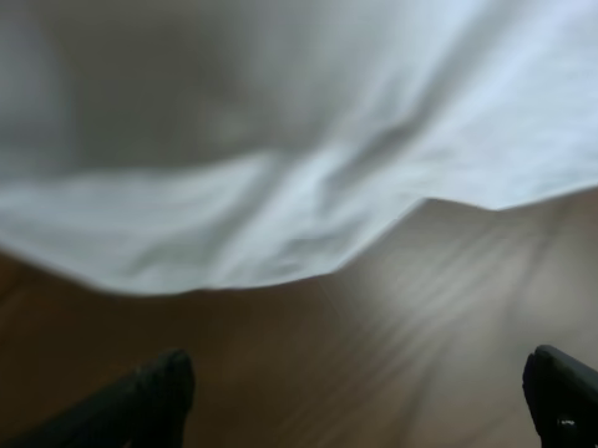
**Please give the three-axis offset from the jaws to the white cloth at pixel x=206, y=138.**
You'd move 69 mm to the left, 27 mm up and 110 mm forward.

